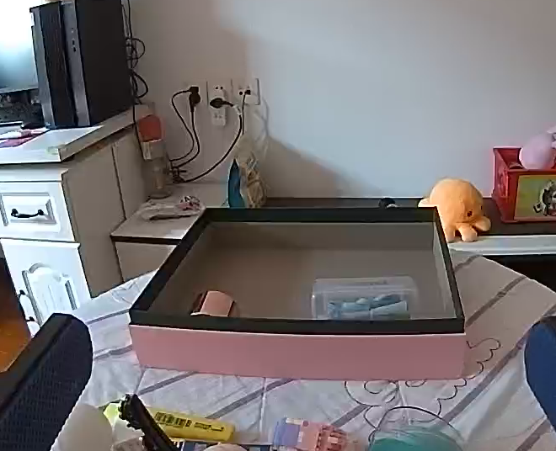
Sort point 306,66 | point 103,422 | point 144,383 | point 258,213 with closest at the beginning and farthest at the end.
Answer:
1. point 103,422
2. point 144,383
3. point 258,213
4. point 306,66

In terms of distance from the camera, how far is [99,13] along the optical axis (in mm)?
1376

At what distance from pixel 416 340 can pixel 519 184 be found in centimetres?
110.6

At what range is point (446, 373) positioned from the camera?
1.314ft

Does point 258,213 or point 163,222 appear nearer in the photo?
point 258,213

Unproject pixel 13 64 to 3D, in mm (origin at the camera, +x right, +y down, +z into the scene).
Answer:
(-922, -533, 1569)

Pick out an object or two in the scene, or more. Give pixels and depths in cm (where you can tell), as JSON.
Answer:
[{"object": "pink roll", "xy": [216, 301], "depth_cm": 47.0}, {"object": "clear case", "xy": [362, 296]}, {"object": "pink box", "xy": [297, 352], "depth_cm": 41.7}]

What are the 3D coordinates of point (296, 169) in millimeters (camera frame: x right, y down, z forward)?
(61, -180, 1671)

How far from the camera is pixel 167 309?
498 mm

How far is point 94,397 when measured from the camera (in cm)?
41.0

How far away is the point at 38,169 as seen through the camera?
1.230m

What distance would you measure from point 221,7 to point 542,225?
3.821 ft

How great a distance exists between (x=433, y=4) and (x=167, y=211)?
1003 mm

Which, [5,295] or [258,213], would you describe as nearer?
[258,213]

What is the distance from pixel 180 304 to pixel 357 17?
3.957 feet

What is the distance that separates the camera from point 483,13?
1361 mm

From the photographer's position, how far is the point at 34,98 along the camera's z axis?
166.8 cm

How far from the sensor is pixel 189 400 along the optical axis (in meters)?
0.410
